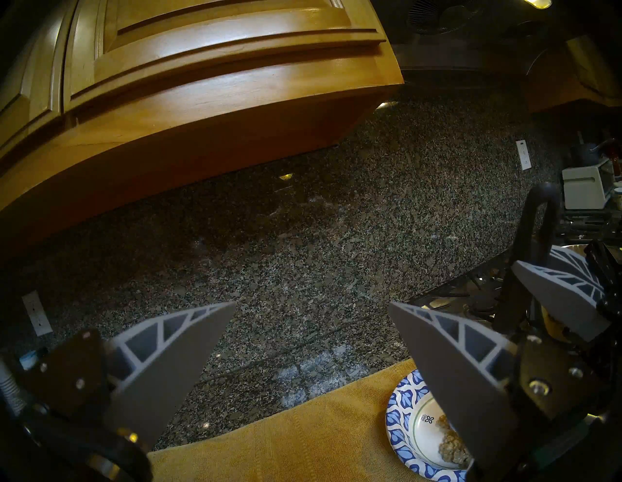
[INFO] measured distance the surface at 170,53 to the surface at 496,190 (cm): 93
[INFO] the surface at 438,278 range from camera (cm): 68
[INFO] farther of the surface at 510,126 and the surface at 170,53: surface at 510,126
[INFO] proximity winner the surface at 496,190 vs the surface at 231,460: surface at 231,460
